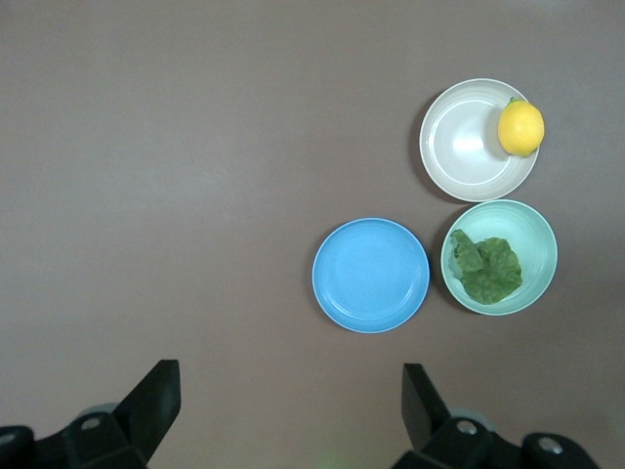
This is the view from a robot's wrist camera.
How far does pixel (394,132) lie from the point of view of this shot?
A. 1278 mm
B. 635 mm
B. 635 mm

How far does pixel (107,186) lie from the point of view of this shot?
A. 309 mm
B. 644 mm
B. 644 mm

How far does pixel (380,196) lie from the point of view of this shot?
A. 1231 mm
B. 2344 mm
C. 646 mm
C. 646 mm

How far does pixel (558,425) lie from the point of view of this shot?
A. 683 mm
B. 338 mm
A. 683 mm

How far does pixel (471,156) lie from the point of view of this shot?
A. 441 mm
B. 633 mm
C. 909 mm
B. 633 mm

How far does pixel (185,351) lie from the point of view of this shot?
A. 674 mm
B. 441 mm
A. 674 mm

